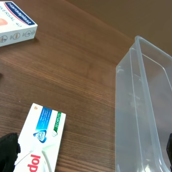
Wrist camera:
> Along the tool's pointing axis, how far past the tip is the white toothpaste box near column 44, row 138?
About 7.5 cm.
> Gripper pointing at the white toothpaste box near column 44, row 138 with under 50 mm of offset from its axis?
Nope
